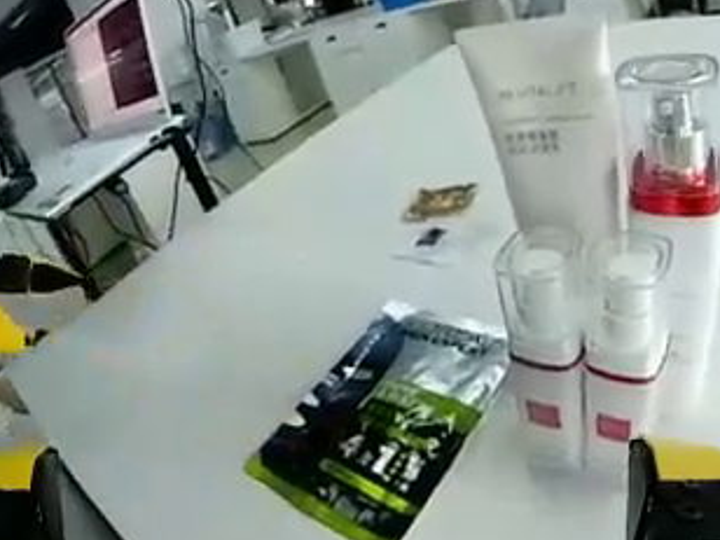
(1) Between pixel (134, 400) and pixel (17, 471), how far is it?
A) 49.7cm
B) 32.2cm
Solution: B) 32.2cm
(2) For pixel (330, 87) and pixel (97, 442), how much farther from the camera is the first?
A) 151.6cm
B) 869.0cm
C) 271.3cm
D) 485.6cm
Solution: C) 271.3cm
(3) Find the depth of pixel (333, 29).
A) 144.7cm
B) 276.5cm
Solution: B) 276.5cm
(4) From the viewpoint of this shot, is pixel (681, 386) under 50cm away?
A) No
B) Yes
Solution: B) Yes
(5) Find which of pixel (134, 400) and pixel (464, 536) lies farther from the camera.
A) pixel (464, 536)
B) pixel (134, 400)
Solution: B) pixel (134, 400)
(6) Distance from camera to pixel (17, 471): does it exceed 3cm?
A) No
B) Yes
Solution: B) Yes
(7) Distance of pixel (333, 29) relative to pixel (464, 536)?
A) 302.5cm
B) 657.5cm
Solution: A) 302.5cm
